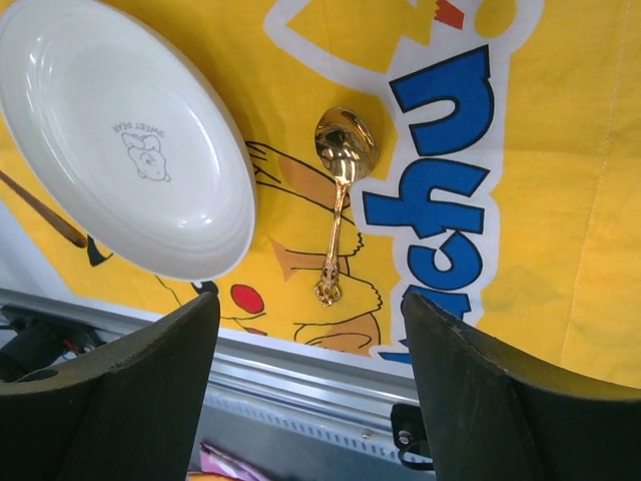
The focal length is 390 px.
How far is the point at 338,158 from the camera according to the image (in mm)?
207

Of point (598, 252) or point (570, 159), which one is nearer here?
point (570, 159)

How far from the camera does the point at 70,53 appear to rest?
0.239 meters

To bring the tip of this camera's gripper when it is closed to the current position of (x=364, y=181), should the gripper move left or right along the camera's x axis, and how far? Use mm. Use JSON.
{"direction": "right", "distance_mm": 29}

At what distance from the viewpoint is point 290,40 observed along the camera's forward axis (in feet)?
0.628

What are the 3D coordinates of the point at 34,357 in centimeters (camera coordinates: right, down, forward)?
(-39.1, 15.5, 53.0)

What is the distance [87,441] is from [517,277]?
22.2 cm

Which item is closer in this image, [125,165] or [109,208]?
[125,165]

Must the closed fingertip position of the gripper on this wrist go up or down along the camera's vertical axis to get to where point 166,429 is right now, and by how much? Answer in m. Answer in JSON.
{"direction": "down", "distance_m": 0.026}

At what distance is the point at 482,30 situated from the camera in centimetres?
16.0

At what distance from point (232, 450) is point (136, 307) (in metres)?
0.305

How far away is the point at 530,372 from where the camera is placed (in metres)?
0.076

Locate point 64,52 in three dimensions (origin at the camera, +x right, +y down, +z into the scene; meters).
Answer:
(-0.157, -0.118, 0.239)

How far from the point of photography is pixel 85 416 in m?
0.062

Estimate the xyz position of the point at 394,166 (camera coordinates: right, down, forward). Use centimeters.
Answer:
(4.0, -4.2, 21.2)

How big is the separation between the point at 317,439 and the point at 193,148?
37.0 centimetres

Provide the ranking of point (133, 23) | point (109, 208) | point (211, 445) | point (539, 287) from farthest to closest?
1. point (211, 445)
2. point (109, 208)
3. point (539, 287)
4. point (133, 23)

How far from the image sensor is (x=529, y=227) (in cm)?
20.4

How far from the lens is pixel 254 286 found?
12.88 inches

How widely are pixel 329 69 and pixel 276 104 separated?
0.037 m

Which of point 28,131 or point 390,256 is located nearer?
point 390,256

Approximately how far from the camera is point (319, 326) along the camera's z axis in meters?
0.327

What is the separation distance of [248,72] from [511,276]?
18.6 centimetres

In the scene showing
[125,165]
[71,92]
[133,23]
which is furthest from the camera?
[125,165]

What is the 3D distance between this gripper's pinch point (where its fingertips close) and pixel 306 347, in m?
0.225

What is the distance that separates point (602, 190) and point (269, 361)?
32.3cm

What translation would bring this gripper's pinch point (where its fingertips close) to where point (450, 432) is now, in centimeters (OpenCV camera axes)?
(3.6, 2.7, -5.1)
